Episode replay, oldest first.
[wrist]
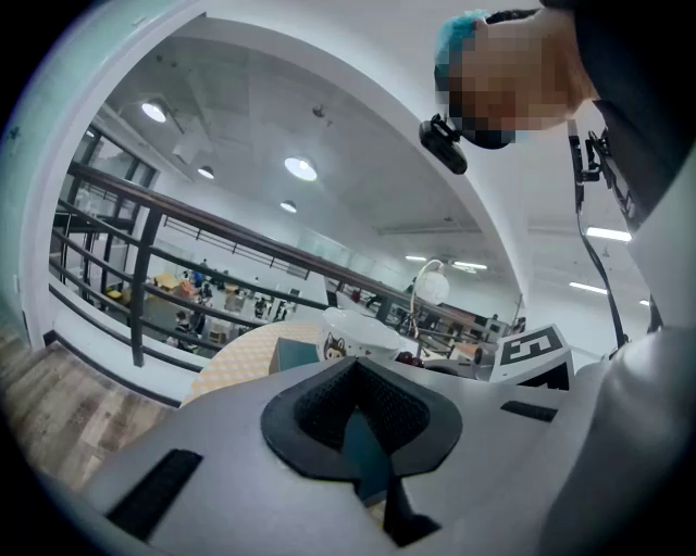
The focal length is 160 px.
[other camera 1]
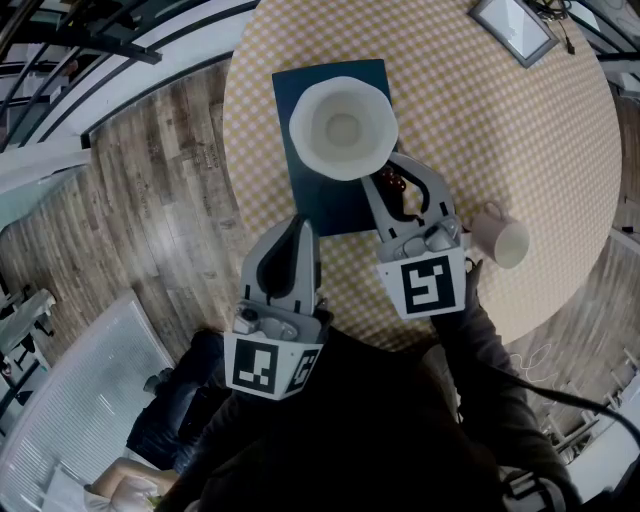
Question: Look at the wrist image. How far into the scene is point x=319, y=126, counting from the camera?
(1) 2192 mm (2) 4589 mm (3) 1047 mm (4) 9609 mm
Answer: (1) 2192 mm

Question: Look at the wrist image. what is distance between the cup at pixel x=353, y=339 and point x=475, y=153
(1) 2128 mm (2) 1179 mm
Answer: (1) 2128 mm

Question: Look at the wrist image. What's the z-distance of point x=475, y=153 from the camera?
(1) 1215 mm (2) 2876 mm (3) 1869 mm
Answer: (1) 1215 mm

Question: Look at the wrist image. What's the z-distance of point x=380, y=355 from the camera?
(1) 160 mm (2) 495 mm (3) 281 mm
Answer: (1) 160 mm

